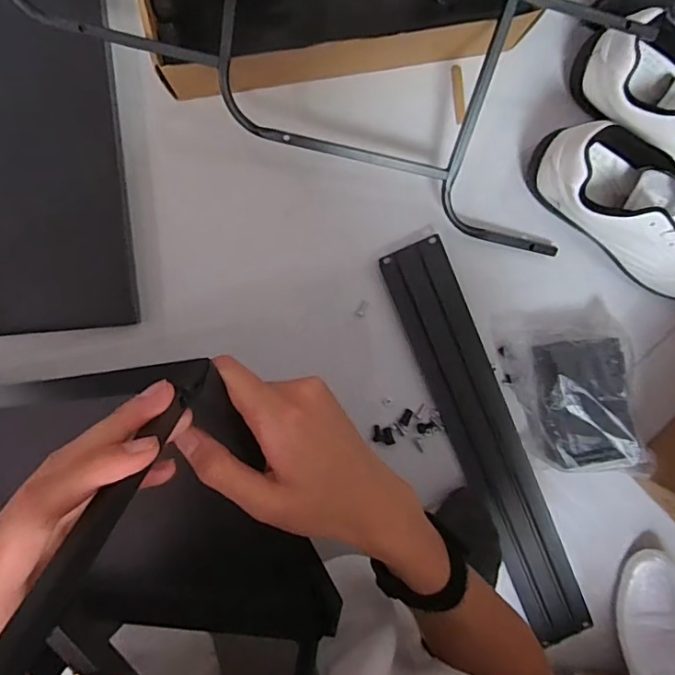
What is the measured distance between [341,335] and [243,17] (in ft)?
1.055

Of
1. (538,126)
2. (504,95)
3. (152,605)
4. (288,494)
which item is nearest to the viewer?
(288,494)

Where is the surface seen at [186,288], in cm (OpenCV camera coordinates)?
(-16.2, -5.3, 57.1)

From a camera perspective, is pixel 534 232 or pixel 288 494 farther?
pixel 534 232

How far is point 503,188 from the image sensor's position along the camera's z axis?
570 millimetres

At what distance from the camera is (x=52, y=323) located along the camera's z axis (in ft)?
1.957

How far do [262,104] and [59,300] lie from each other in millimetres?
310

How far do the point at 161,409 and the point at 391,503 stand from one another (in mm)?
151

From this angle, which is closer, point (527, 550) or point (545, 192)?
point (545, 192)

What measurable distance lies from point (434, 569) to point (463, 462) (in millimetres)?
257

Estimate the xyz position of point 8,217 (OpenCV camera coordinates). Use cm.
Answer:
(-34.9, -12.8, 56.7)

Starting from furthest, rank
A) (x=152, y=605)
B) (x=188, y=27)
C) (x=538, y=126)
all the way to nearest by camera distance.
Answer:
(x=538, y=126) > (x=188, y=27) > (x=152, y=605)

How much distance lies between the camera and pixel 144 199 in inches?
22.25

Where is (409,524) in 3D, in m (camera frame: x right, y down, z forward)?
(0.045, 0.116, 0.329)

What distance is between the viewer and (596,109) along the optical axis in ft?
1.805

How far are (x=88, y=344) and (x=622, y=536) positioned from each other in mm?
780

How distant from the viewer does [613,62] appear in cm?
50.5

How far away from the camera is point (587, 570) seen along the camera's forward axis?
32.80 inches

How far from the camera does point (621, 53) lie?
0.496 meters

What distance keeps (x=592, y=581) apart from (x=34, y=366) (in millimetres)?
836

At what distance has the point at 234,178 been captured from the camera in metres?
0.559

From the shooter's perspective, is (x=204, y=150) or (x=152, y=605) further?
(x=204, y=150)

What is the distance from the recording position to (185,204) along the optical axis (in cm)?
56.1
